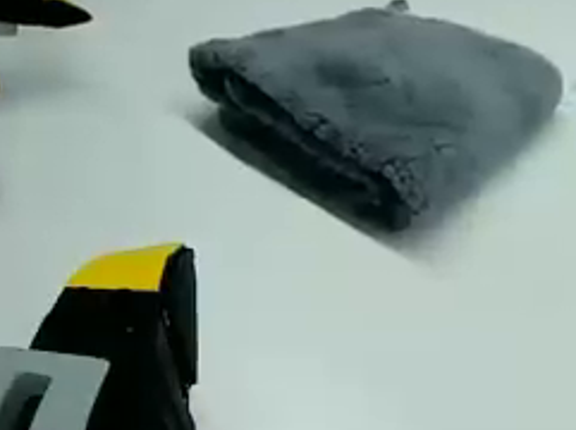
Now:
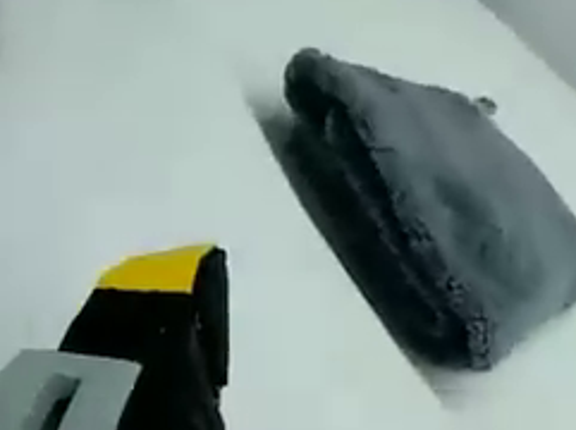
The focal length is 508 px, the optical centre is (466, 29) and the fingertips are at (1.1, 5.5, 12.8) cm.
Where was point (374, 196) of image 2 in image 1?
[281, 118]
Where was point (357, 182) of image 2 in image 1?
[267, 117]
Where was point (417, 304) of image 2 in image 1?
[348, 183]
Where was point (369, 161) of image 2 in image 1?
[262, 94]
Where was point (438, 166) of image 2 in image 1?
[316, 61]
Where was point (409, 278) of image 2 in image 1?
[330, 164]
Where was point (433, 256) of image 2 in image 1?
[333, 134]
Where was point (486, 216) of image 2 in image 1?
[370, 76]
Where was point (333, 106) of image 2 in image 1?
[225, 73]
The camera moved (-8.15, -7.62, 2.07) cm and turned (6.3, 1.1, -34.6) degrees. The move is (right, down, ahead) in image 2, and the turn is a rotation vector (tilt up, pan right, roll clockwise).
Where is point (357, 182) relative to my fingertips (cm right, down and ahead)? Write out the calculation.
In image 1: (267, 117)
Lens distortion: too large to triangulate
Depth ≈ 24.2 cm
Right of the camera ≈ -5.5 cm
Down from the camera ≈ 7.7 cm
From the fingertips = (right, down, depth) − fingertips = (-5.5, 7.7, 24.2) − (1.1, 5.5, 12.8) = (-6.6, 2.2, 11.4) cm
Between the fingers? no
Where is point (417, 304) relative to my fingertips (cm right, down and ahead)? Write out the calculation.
In image 1: (348, 183)
Lens distortion: large, but it mostly cancels out here
Without the rotation = (348, 183) rotated by (-6.3, -1.1, 34.6) degrees = (249, 141)
Parallax in x = 249 − 417 = -168 px
Pixels from centre = 249 − 466 = -217 px
Depth = (focal length × move right − pixels from centre × move ahead) / parallax = (508 × (-8.15) − (-217) × 2.07) / (-168) = (-4140.2 − (-449.19)) / (-168) = -3691.01 / (-168) = 22.0 cm
Right of the camera ≈ -2.4 cm
Down from the camera ≈ 13.4 cm
From the fingertips = (right, down, depth) − fingertips = (-2.4, 13.4, 22.0) − (1.1, 5.5, 12.8) = (-3.5, 7.9, 9.2) cm
Between the fingers? no
